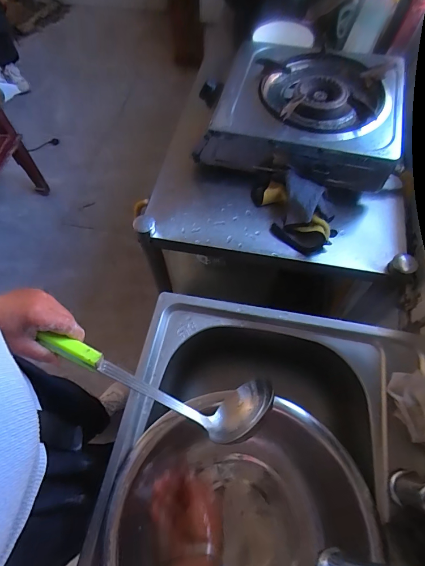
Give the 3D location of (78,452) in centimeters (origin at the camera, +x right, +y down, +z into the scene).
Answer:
(-19.4, 24.5, 48.4)

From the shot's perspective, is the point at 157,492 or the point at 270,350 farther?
the point at 270,350

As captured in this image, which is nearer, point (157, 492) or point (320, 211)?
point (157, 492)

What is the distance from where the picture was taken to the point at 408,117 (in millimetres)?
585

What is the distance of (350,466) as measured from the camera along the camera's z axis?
0.435 metres

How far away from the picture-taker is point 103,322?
1.389 metres

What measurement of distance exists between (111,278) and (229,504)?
3.530 ft

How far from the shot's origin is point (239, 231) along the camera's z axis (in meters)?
0.612

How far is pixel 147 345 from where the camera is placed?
524 millimetres

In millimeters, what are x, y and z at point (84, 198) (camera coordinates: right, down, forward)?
(-617, -405, 1612)

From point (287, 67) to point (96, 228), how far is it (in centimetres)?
109.3

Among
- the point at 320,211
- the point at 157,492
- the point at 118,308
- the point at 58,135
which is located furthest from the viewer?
the point at 58,135

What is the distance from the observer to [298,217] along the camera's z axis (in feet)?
1.927

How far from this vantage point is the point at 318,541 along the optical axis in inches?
18.74

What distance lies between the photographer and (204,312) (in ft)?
1.781

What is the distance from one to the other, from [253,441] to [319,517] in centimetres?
13.6

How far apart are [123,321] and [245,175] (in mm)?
913

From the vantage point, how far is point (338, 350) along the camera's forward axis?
51.2 cm

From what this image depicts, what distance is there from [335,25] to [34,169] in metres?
1.260

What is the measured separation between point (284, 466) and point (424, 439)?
212 millimetres

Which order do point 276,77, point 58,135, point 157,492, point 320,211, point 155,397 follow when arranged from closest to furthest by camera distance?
point 155,397
point 157,492
point 320,211
point 276,77
point 58,135

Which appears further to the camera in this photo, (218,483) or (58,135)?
(58,135)

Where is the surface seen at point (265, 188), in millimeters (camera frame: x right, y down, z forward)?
(101, -180, 638)
